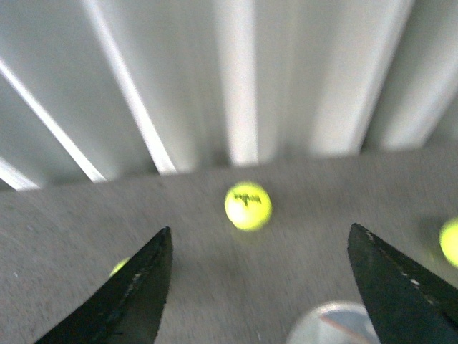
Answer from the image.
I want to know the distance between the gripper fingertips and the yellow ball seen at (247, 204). about 32.3 cm
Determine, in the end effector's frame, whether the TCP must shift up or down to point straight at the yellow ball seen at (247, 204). down
